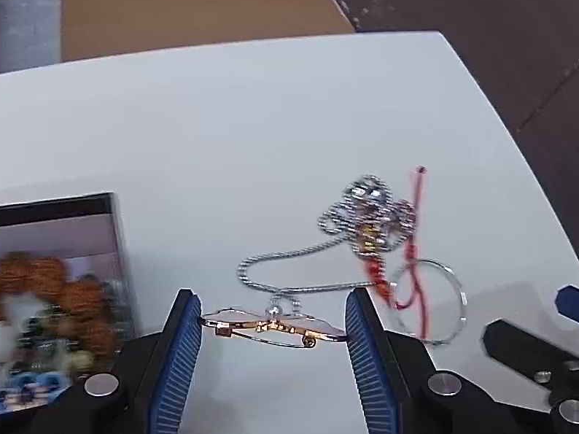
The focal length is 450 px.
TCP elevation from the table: 9 cm.
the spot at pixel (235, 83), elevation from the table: 0 cm.
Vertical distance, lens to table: 21 cm.
